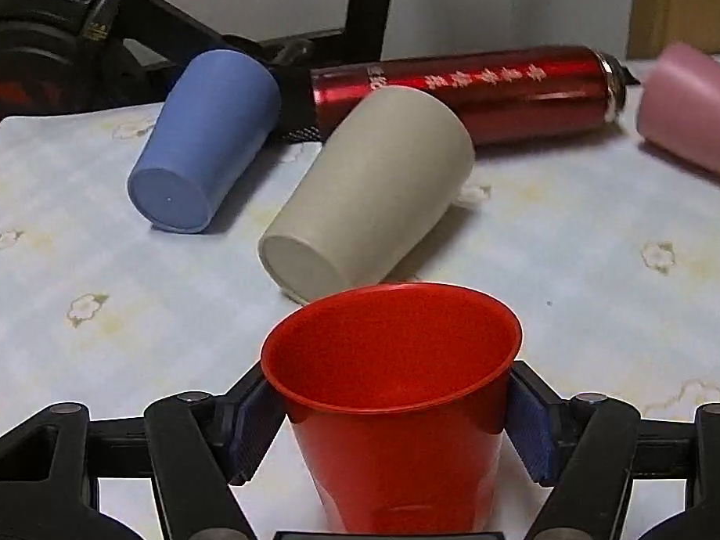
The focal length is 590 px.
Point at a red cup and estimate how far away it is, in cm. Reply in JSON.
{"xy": [390, 379], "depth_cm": 16.2}
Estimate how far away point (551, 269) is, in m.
0.28
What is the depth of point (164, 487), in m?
0.07
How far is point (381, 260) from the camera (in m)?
0.25
